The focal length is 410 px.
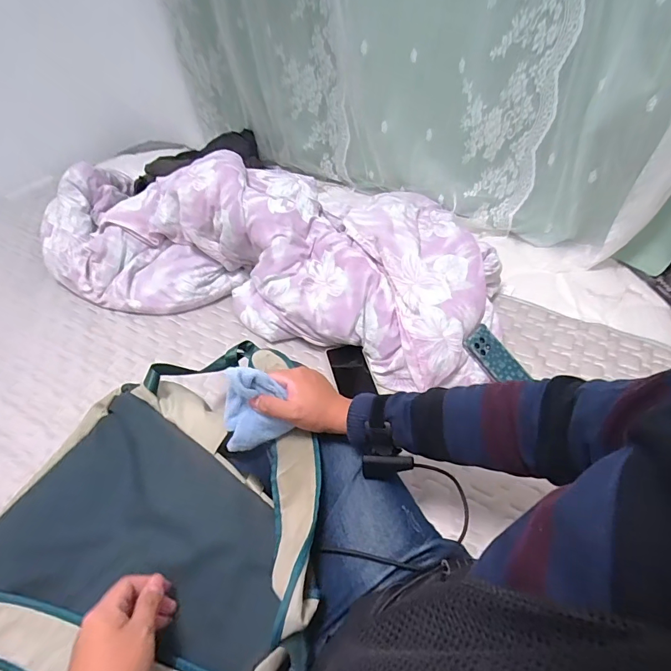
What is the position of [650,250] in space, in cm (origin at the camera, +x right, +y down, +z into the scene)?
(80.6, -21.7, 100.6)

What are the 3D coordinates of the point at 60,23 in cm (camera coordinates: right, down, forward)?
(-100.6, -114.6, 154.8)

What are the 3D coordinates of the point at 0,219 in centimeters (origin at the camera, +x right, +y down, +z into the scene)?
(-106.4, -37.0, 136.5)

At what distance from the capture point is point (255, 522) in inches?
20.92

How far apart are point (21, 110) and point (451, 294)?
2046 mm

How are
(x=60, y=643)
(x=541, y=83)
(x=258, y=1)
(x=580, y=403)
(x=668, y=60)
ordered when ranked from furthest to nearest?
(x=258, y=1), (x=541, y=83), (x=668, y=60), (x=60, y=643), (x=580, y=403)

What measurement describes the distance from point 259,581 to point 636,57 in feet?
3.840

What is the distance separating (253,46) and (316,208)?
67.9cm

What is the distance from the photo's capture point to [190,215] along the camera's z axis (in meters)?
0.908

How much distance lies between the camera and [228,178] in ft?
2.924

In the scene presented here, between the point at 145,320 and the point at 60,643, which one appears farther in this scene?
the point at 145,320

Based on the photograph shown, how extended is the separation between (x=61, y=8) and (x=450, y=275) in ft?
5.689

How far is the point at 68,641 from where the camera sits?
1.626 feet

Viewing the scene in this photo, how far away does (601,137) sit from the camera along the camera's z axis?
924 millimetres

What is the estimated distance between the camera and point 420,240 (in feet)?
2.850

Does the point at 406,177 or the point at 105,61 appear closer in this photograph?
the point at 406,177

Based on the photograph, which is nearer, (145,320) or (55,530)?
(55,530)

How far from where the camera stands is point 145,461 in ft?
1.944

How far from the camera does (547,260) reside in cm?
109.4

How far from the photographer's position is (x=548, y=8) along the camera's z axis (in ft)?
2.850

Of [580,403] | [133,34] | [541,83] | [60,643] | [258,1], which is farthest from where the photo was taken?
[133,34]

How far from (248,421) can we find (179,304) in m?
0.502

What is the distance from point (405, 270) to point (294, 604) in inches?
22.87
